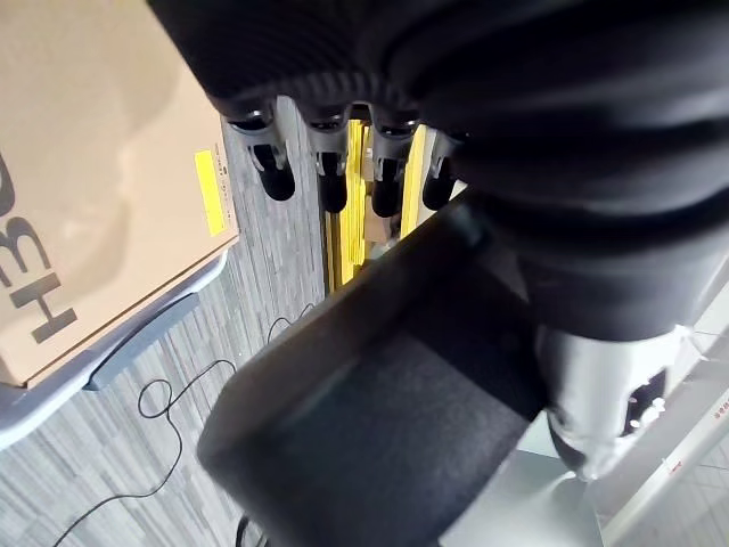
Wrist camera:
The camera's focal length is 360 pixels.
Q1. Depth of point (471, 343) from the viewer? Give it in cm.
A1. That's 10 cm.

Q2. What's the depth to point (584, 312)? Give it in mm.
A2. Around 67 mm.

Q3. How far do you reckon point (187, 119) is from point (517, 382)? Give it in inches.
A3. Approximately 16 in.

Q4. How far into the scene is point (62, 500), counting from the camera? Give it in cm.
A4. I'd say 84 cm.

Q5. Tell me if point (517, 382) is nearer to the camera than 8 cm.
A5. no

